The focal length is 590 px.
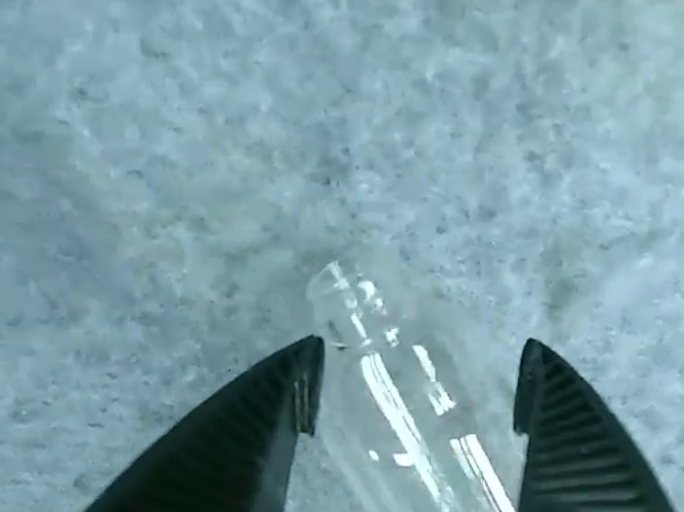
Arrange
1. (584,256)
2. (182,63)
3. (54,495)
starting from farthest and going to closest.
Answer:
(54,495) → (584,256) → (182,63)

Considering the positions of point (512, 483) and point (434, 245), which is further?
point (512, 483)

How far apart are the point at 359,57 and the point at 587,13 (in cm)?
4.5

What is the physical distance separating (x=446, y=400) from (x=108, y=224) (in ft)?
0.299

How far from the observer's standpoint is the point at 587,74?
0.117m

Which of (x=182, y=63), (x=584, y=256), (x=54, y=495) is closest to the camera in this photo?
(x=182, y=63)

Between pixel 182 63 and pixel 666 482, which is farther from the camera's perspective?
pixel 666 482

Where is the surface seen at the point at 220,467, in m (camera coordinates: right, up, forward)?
(-0.018, -0.032, 0.091)

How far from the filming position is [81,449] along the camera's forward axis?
6.06 inches

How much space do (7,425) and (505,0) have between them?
0.486ft

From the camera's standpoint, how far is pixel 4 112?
0.384 ft

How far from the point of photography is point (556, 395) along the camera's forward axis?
0.105m

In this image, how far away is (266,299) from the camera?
0.137 m

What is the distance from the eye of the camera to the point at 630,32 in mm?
114

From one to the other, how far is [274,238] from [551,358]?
0.063 metres

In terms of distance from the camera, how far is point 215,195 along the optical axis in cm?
12.6

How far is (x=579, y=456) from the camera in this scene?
90mm

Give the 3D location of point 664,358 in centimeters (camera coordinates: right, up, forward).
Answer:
(8.3, -2.7, 15.0)

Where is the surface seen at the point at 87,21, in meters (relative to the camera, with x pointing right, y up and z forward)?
(-0.046, 0.043, 0.110)

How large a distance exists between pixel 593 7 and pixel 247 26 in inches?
2.61

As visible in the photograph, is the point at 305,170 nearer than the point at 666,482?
Yes

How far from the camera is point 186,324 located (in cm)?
13.9

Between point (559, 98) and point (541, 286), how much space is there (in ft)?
0.145
